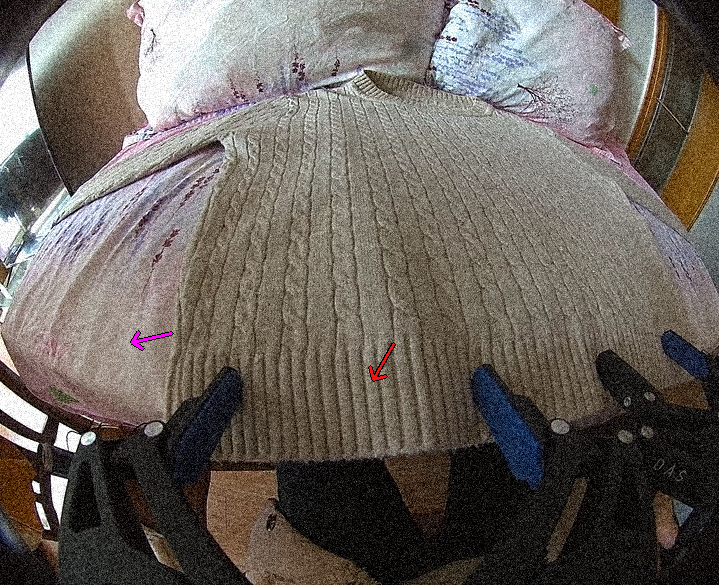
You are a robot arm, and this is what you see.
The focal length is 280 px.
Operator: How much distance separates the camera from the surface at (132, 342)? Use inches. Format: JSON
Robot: {"result_in": 5}
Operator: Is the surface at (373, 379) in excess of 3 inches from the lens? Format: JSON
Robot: {"result": true}
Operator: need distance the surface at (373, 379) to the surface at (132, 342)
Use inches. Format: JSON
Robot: {"result_in": 6}
